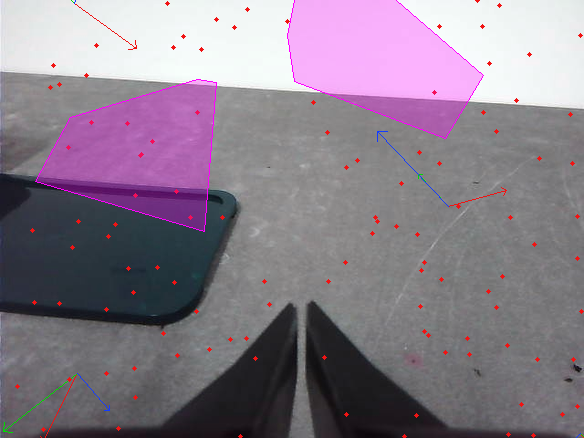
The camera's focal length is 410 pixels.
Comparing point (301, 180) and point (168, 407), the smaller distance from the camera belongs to point (168, 407).
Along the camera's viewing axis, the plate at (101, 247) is 32.3cm out.
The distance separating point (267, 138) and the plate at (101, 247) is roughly 26.3cm.
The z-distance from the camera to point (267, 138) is 52.5cm.
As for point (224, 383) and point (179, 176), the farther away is point (179, 176).
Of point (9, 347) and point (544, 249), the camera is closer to point (9, 347).
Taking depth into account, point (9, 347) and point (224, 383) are 23.6cm apart.
